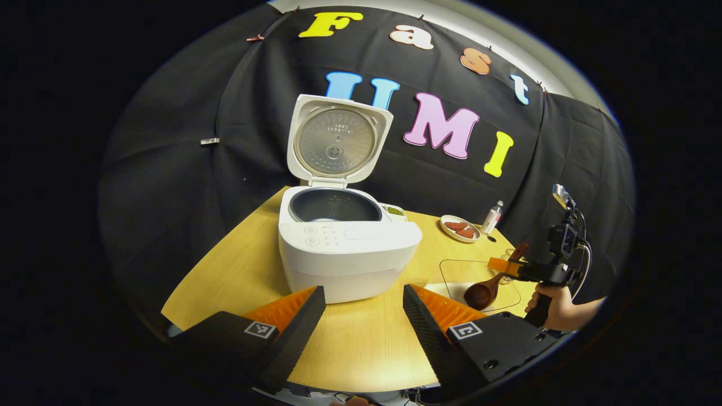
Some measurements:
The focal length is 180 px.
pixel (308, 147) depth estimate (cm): 40.6
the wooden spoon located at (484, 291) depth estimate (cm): 30.5
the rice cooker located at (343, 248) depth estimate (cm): 22.8
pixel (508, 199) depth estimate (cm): 90.9
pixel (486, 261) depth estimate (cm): 53.4
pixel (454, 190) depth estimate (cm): 87.8
